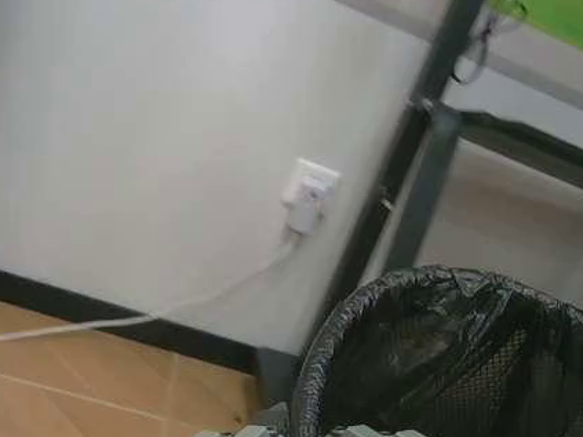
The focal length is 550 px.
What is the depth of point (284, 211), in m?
0.998
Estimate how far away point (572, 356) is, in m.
0.254
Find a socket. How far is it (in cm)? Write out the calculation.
Pixel: (309, 188)
Endpoints: (288, 230), (321, 165)
Size in the image = √((321 - 288)² + (230 - 165)²) = 73 px
Actual size ≈ 13.0 cm
Distance = focal length × actual size / size in the image = 550 × 13.0 / 73 = 97.9 cm
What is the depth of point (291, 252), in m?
1.028
